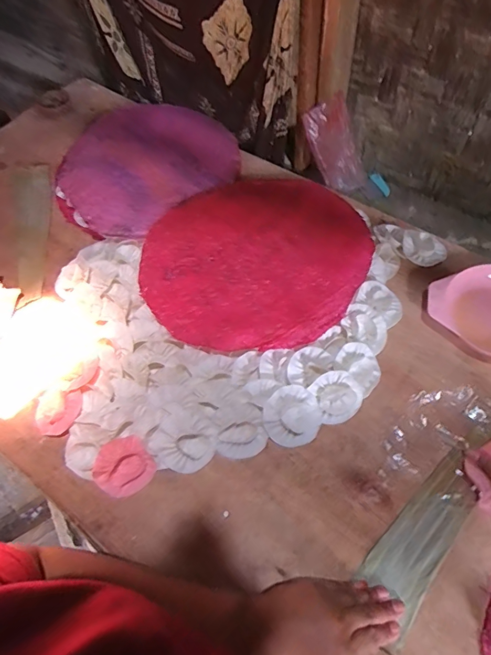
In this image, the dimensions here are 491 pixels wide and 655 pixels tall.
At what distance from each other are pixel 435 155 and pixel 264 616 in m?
0.76

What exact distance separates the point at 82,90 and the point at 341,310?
753mm

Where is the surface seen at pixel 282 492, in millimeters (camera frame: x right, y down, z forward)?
(44, 194, 486)

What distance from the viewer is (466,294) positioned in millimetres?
590

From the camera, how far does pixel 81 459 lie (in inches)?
20.09

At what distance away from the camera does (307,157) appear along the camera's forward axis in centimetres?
82.7

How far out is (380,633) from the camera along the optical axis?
1.308ft

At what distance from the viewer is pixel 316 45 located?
648 mm

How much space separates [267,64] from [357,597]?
730mm

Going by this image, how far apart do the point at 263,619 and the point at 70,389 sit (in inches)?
13.54

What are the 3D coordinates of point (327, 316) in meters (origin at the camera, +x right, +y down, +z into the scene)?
(0.111, -0.015, 0.558)

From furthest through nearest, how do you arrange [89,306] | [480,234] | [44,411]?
[480,234], [89,306], [44,411]

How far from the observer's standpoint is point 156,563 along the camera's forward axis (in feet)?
1.50

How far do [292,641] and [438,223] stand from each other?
27.91 inches

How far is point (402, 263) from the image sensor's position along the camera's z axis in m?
0.64

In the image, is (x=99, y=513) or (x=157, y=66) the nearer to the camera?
(x=99, y=513)

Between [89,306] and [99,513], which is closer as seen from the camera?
[99,513]

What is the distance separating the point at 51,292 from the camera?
644 mm

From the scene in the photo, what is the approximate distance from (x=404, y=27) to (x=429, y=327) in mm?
465

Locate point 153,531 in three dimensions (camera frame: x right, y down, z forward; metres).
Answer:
(-0.106, 0.234, 0.472)

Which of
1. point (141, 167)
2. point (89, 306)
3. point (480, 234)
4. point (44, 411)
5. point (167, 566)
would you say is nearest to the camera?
point (167, 566)

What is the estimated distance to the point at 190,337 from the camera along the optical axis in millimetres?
561

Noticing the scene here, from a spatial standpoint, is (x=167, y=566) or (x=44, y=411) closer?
(x=167, y=566)
